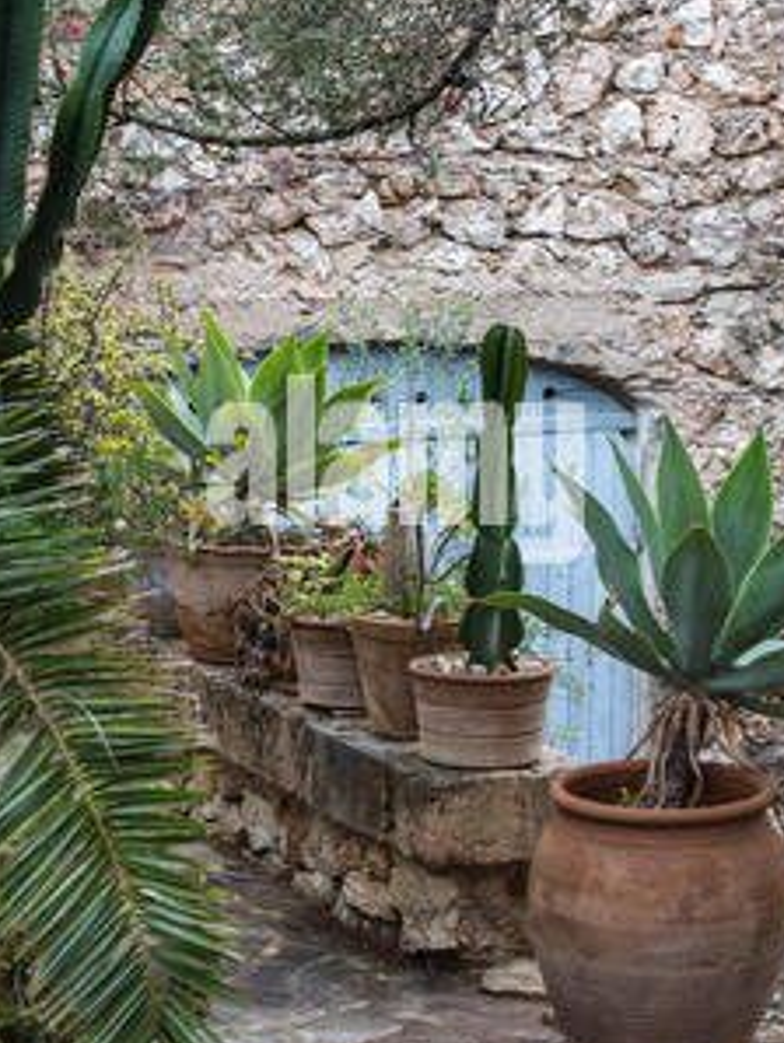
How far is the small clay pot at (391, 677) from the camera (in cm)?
420.7
